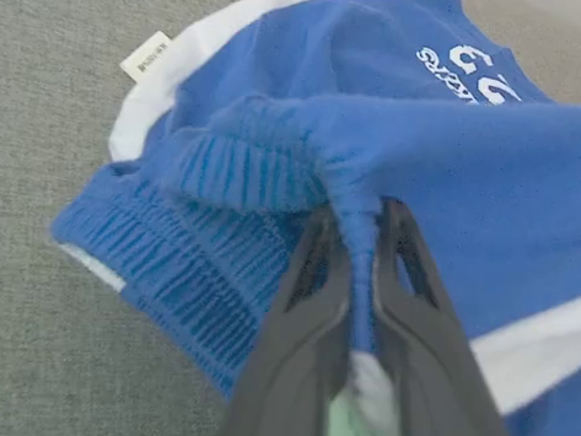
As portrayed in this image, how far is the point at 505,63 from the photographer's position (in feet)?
1.090

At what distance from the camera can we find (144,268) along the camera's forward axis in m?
0.144

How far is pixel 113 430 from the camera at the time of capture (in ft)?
0.577

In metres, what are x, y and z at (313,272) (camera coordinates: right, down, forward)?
(0.003, 0.008, 0.088)

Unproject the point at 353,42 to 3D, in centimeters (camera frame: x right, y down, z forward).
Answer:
(2.8, -7.8, 26.6)

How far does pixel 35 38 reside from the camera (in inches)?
8.20

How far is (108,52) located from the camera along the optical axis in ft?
0.719

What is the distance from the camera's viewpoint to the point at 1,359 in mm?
170

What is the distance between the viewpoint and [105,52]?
0.218 m

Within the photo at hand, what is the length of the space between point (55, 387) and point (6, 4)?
0.125m

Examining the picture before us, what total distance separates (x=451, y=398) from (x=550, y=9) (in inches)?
25.53

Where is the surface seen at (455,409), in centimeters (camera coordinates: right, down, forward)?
(1.7, 2.0, 6.5)

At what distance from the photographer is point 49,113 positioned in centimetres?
20.0

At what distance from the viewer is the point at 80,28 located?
0.714 ft
